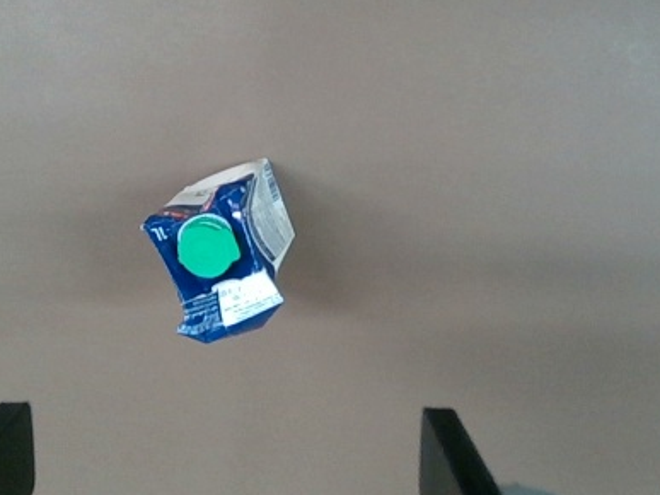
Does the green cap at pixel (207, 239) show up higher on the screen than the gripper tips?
yes
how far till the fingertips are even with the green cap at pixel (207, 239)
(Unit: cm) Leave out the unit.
19.0
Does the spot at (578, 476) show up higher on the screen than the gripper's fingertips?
no
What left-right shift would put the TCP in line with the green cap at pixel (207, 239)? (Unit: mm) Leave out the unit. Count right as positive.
-25
